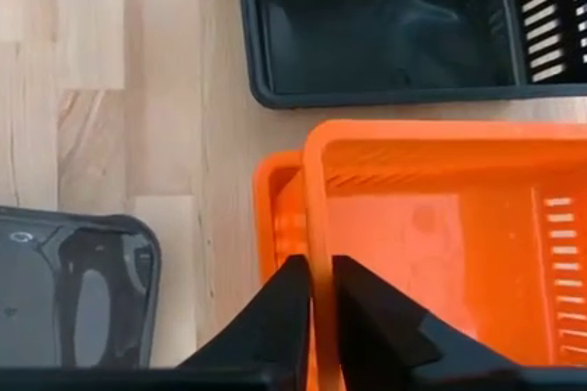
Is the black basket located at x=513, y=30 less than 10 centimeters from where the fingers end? nope
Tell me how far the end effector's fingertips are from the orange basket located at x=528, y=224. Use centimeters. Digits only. 14
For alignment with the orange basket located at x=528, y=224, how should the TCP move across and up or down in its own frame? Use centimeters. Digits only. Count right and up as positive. [10, -3]
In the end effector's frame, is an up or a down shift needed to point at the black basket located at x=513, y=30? up
